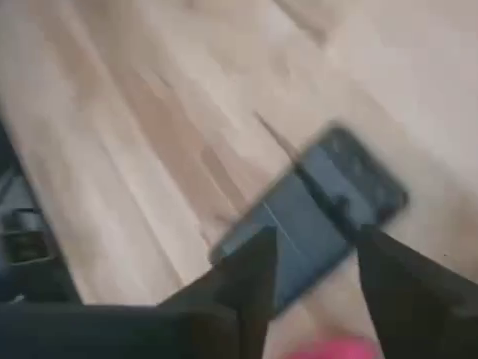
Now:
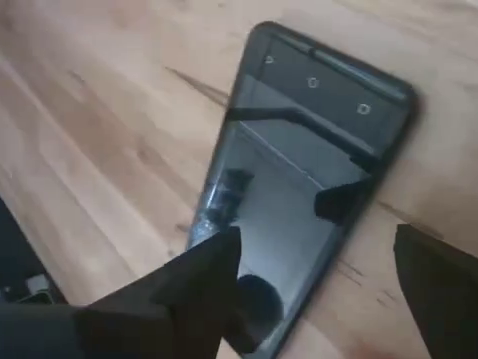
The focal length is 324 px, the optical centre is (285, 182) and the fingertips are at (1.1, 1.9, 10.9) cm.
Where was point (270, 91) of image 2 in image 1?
[334, 168]
